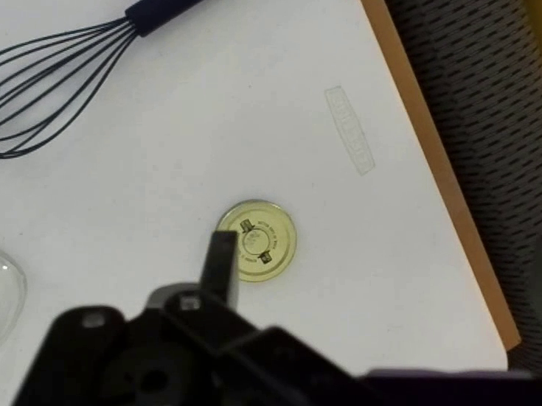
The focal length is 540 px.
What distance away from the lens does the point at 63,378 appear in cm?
9.3

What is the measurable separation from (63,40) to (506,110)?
422 mm

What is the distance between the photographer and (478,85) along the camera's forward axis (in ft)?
1.76

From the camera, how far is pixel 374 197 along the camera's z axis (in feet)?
1.50

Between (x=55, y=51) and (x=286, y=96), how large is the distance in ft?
0.56

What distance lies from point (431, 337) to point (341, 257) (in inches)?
4.67

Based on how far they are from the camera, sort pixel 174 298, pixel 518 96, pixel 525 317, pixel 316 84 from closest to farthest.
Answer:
pixel 174 298 < pixel 316 84 < pixel 518 96 < pixel 525 317

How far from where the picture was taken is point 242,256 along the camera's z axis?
1.421 feet

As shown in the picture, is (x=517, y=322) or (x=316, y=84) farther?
(x=517, y=322)

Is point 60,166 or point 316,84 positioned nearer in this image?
point 60,166

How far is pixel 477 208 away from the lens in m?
0.57

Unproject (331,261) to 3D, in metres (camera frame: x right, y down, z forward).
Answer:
(0.051, 0.050, 0.457)

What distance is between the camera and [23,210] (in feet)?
1.30

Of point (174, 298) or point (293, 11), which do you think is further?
point (293, 11)

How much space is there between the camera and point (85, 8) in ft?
1.27

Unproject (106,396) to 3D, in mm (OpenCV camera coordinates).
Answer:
(-29, 35, 99)

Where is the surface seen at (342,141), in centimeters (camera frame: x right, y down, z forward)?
(5.9, -5.0, 44.2)

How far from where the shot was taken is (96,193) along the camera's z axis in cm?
40.7

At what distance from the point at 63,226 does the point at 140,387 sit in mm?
318

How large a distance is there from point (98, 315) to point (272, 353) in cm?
3.9

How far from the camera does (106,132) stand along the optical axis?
1.319 feet

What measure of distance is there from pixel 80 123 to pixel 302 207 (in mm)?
182

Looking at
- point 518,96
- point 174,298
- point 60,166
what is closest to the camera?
point 174,298
